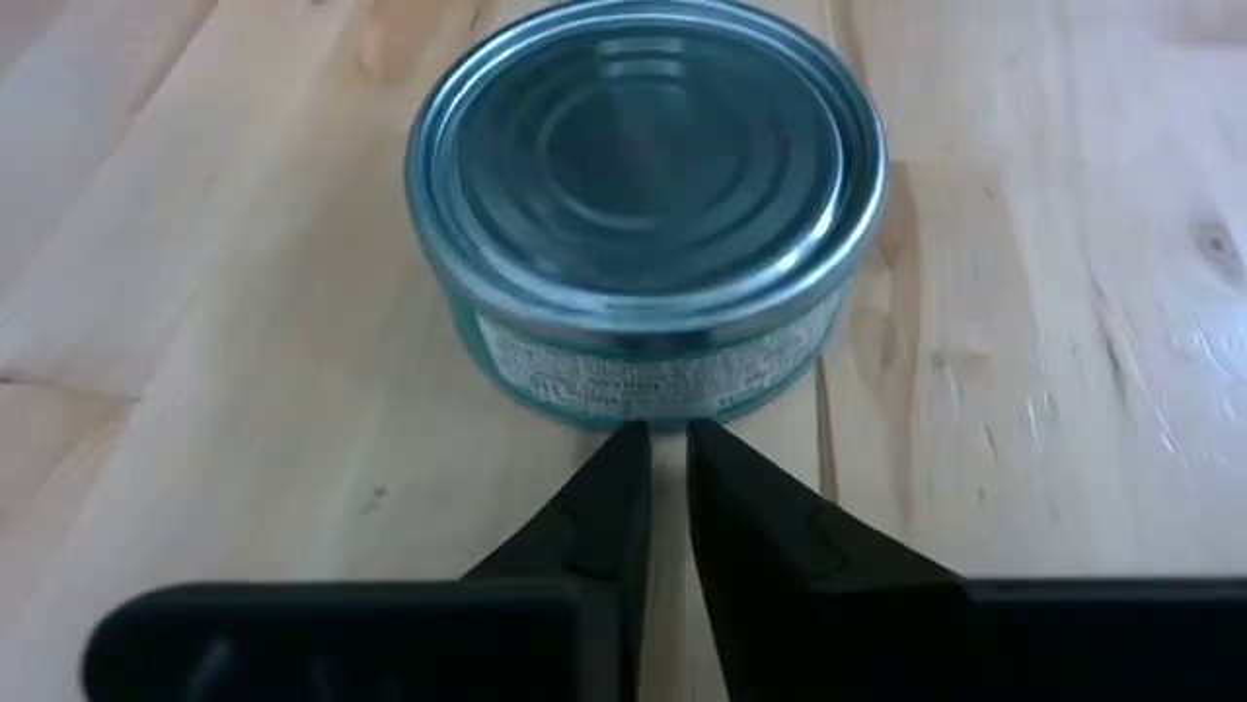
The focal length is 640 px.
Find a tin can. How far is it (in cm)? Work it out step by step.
Position in the image: (647, 149)
Endpoints: (414, 213), (879, 213)
Size in pixels = 879 - 414 = 465 px
Real size ≈ 7.4 cm
Distance from the camera = focal length · real size / size in pixels = 640 · 7.4 / 465 = 10.2 cm
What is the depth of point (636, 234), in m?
0.100
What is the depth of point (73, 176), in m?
0.159
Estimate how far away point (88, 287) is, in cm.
14.0
